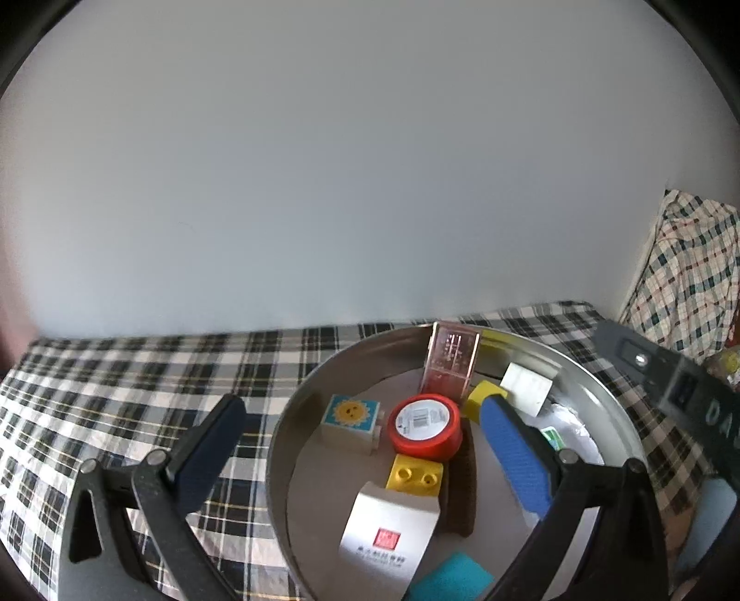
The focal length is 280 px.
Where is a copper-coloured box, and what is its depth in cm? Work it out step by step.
Position in the image: (451, 365)
Endpoints: (427, 355), (474, 366)
Apparent size = √((474 − 427)² + (366 − 355)²) = 48 px
Actual size ≈ 4.2 cm
Depth = focal length × actual size ÷ apparent size = 280 × 4.2 ÷ 48 = 24.5 cm
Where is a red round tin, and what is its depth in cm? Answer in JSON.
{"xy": [424, 426], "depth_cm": 18.8}
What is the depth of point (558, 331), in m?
0.35
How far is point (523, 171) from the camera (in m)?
0.29
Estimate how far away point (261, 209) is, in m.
0.29
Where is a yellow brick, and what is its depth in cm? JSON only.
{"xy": [415, 476], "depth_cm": 15.0}
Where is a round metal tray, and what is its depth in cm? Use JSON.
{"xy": [296, 407], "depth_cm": 18.4}
